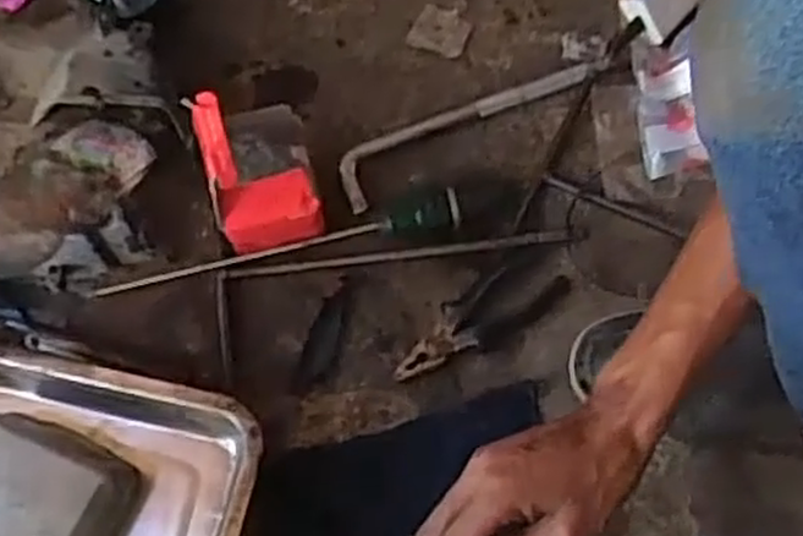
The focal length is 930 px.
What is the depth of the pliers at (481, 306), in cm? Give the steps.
Edges: (393, 372), (547, 257)
Real span across the view ≈ 15.1 cm
Span in pixels = sqrt((547 - 393)^2 + (372 - 257)^2) = 192 px
Depth = focal length * real span / span in pixels = 930 * 15.1 / 192 = 73.1 cm
